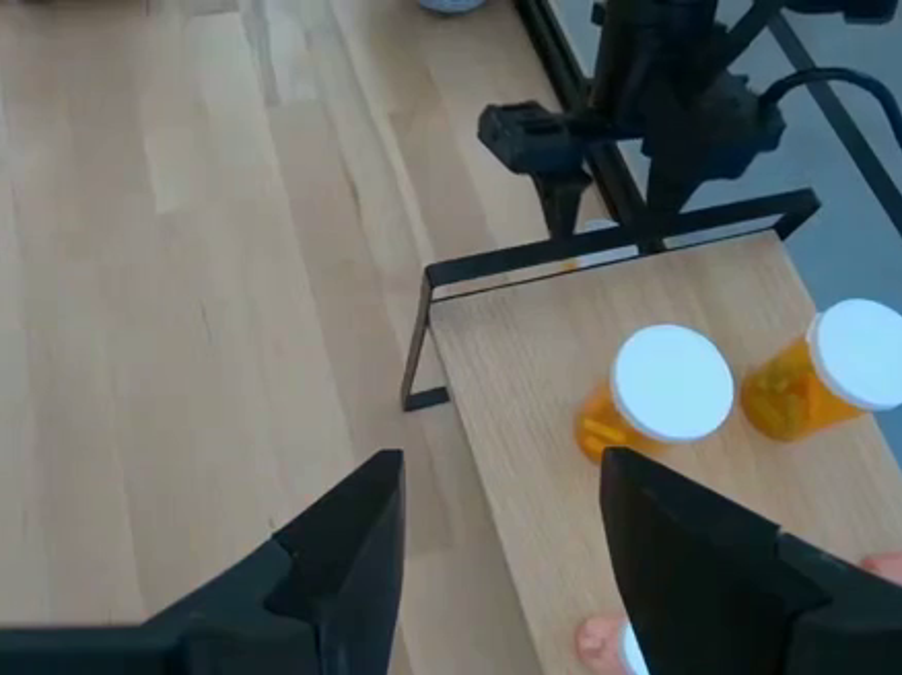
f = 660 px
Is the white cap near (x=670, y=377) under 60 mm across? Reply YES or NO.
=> YES
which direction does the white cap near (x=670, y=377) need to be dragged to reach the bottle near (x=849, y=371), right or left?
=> right
